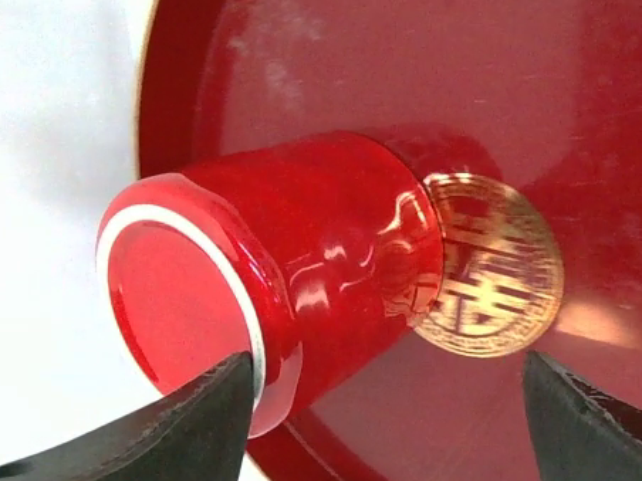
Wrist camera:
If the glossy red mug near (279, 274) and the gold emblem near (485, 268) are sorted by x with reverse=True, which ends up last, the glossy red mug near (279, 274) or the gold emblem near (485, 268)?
The glossy red mug.
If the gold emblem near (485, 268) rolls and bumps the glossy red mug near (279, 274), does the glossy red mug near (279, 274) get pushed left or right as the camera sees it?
Left.
